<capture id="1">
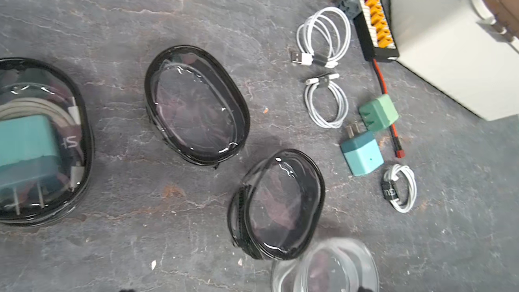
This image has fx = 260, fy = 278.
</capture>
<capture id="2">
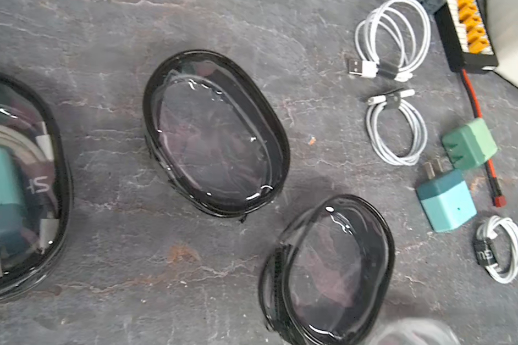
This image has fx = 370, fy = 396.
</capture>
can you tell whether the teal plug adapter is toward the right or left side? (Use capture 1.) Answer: Right
